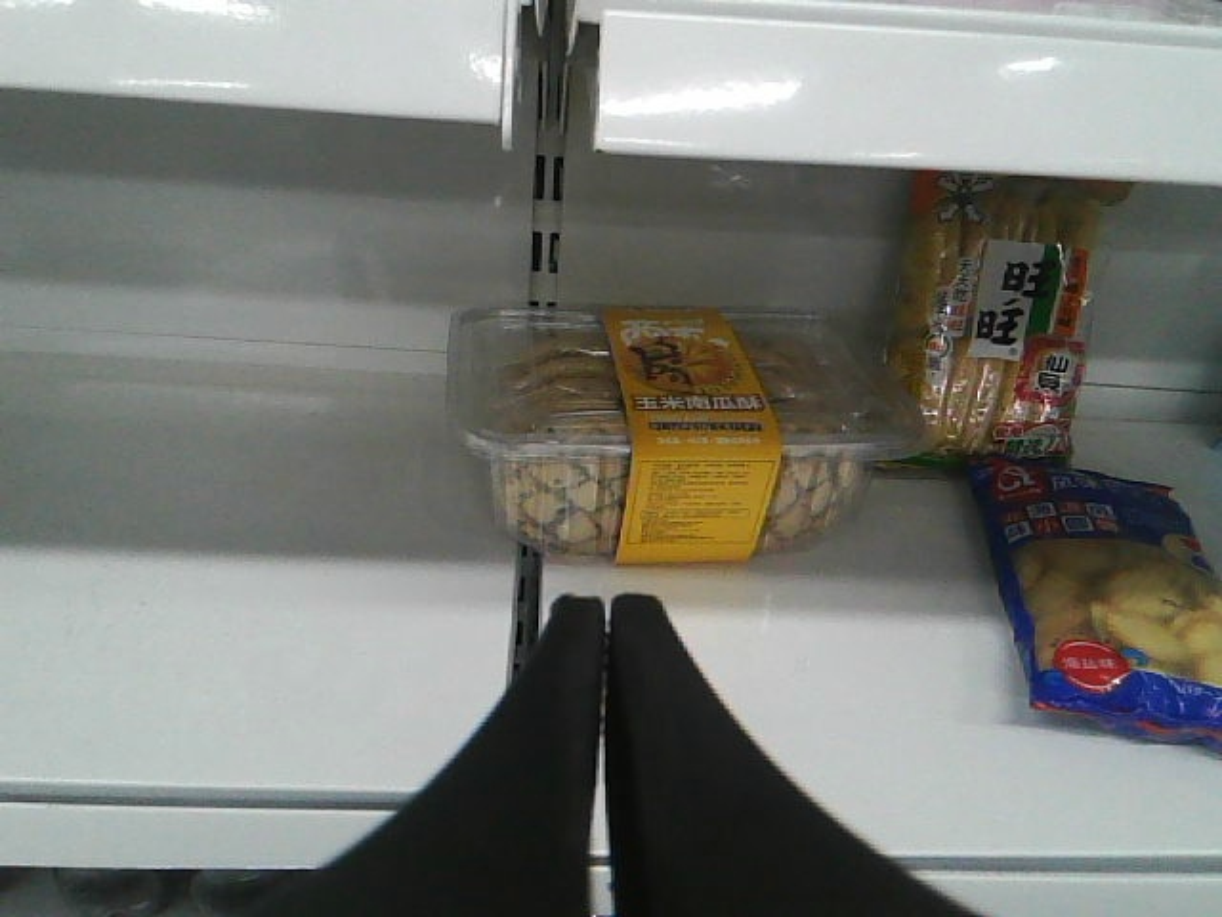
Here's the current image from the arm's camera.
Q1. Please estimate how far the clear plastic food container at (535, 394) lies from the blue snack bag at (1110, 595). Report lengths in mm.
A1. The distance separating the clear plastic food container at (535, 394) and the blue snack bag at (1110, 595) is roughly 296 millimetres.

